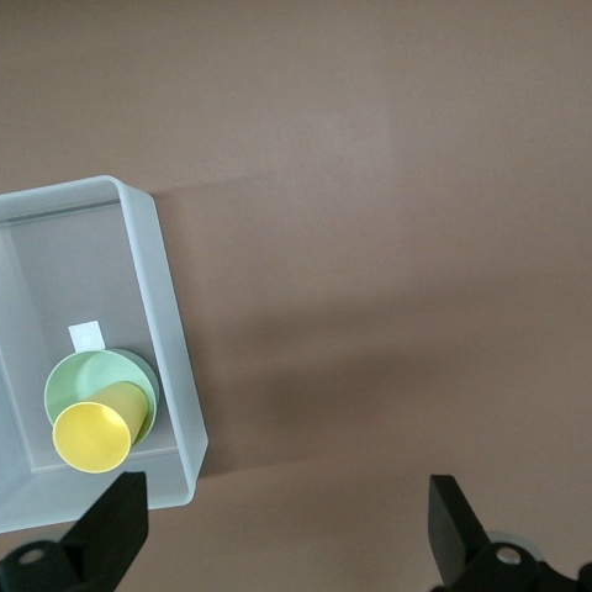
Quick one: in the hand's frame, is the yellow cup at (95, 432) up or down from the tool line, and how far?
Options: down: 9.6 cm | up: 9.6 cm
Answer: down: 9.6 cm
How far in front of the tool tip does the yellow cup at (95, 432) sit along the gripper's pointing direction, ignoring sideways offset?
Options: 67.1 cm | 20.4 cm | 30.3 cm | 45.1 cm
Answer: 30.3 cm
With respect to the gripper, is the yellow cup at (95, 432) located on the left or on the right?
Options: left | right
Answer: left
